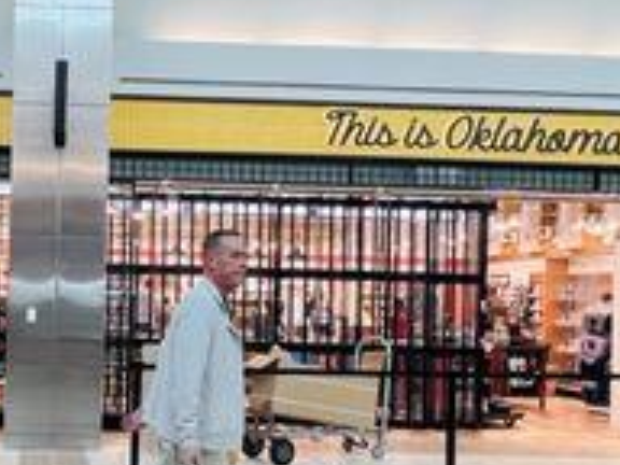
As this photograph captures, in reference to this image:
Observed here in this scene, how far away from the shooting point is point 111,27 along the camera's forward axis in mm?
8956

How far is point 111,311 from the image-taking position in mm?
10694

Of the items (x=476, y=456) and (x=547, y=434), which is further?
(x=547, y=434)

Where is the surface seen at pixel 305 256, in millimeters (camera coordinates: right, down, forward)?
(-92, 271, 11592)

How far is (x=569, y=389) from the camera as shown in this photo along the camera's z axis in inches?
672

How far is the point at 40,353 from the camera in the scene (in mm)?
8560

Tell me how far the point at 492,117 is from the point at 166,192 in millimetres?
3219

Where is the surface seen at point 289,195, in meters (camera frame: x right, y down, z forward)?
(-0.26, -0.39, 11.12)

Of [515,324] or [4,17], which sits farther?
[515,324]

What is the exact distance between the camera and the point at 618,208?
13.6m

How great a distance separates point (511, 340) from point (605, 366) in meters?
1.28

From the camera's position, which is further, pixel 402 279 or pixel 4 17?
pixel 402 279

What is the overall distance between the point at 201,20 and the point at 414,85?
2.10 m

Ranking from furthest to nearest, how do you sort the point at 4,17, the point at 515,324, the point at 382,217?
1. the point at 515,324
2. the point at 382,217
3. the point at 4,17

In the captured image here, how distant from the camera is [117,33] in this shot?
9.69 meters

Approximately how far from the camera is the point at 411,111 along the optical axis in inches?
406

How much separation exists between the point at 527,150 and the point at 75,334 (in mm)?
4700

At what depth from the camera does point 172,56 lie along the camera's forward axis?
9652mm

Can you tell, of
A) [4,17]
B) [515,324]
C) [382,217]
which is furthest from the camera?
[515,324]

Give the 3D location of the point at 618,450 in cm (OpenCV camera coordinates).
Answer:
(288, 214, 1089)

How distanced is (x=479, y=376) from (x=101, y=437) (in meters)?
3.32

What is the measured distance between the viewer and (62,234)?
341 inches

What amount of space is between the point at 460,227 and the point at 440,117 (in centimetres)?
196
